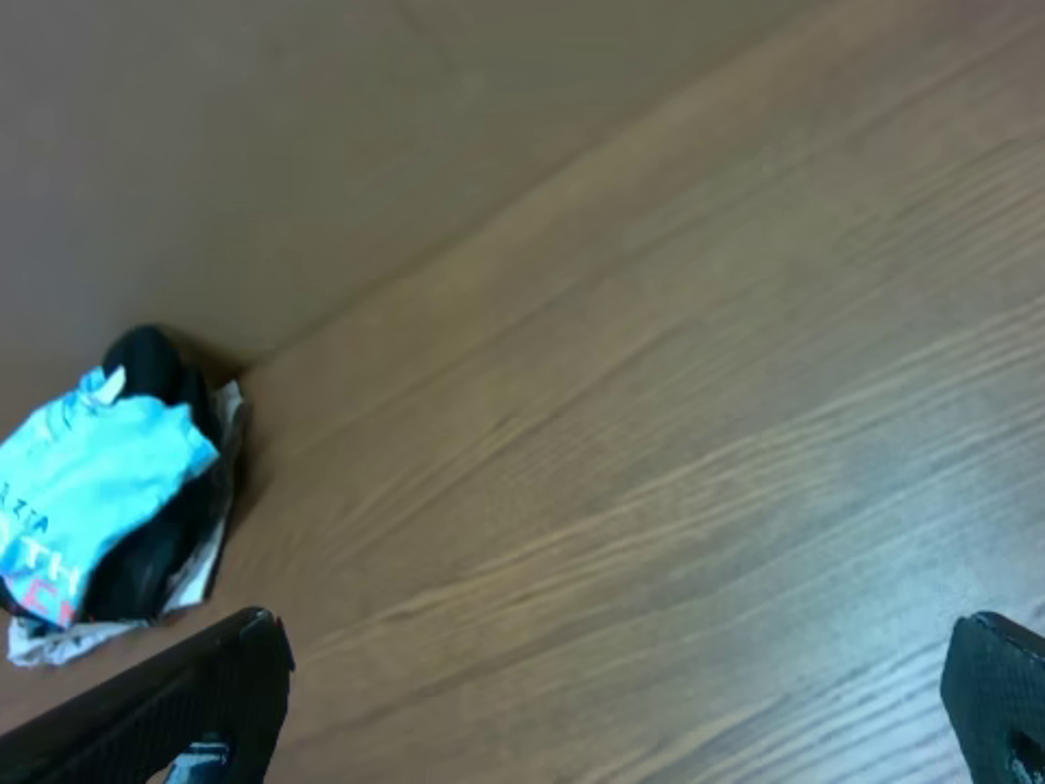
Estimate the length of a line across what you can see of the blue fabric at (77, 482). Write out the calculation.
True span ≈ 20.2 cm
Endpoints: (0, 570), (151, 399)
Span in pixels = sqrt((151 - 0)^2 + (570 - 399)^2) = 228 px
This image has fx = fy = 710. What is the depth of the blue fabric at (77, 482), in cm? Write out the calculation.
Depth = focal length * true span / span in pixels = 710 * 20.2 / 228 = 62.9 cm
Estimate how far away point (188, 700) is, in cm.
7.3
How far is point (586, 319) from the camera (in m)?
0.616
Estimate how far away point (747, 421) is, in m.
0.498
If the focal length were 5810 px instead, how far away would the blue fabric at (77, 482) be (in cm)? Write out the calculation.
Depth = focal length * true span / span in pixels = 5810 * 20.2 / 228 = 514.7 cm
